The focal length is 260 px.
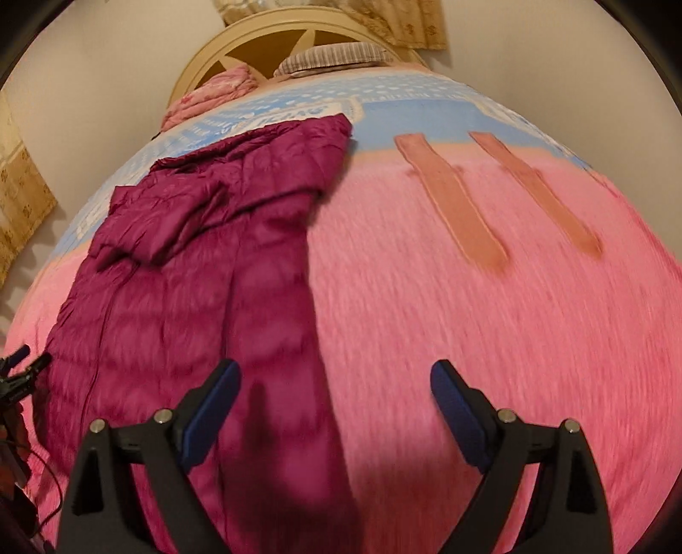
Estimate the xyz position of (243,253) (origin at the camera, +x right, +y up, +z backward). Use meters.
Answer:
(-0.066, 0.027, -0.179)

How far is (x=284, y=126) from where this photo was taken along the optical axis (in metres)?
0.31

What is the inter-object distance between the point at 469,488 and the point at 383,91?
75.3 centimetres

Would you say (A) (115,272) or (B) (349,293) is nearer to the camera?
(B) (349,293)

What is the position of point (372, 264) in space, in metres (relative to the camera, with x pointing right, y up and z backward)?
(0.026, 0.017, -0.173)

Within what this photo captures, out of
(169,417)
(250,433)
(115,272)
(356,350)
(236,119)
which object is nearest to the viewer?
(169,417)

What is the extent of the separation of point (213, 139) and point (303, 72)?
3.118 feet

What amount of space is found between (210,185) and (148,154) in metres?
0.90

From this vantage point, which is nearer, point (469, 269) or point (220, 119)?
point (469, 269)

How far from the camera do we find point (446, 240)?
0.575ft

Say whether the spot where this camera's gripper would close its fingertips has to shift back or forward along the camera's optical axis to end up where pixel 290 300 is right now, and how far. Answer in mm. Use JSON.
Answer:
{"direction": "forward", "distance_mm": 28}

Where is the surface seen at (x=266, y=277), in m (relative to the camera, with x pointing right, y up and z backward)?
(-0.044, 0.009, -0.168)

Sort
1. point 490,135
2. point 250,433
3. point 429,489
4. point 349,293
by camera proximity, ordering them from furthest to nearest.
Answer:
point 490,135 > point 349,293 > point 250,433 > point 429,489

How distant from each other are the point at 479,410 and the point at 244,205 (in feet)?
0.72

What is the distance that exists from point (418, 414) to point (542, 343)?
0.09 m

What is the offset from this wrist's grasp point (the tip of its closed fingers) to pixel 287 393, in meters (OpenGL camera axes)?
(-0.024, -0.014, 0.008)

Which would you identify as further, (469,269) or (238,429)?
(469,269)

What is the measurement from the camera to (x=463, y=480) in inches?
3.40

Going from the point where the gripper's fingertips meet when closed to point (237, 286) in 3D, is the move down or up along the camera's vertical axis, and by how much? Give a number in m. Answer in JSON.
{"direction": "up", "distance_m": 0.040}

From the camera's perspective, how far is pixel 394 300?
6.04 inches

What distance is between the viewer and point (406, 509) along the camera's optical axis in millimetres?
84

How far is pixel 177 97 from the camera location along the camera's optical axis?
1240mm

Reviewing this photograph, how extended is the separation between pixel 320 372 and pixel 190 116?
1.51m

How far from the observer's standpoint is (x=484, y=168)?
23.4cm

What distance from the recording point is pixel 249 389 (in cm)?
12.3

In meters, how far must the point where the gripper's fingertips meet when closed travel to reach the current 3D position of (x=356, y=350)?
0.01

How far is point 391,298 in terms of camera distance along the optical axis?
15.4 cm
